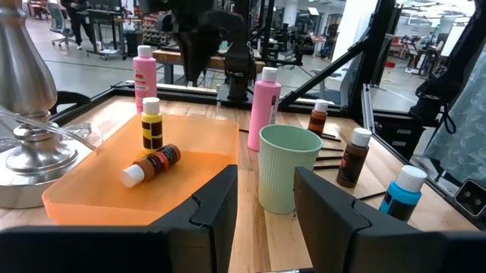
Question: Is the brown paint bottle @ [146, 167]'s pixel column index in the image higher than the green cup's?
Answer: no

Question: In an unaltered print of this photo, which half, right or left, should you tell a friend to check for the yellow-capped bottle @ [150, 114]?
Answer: left

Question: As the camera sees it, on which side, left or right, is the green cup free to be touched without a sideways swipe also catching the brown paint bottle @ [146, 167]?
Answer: right

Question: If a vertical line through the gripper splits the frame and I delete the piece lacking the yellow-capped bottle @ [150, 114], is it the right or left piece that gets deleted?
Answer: right

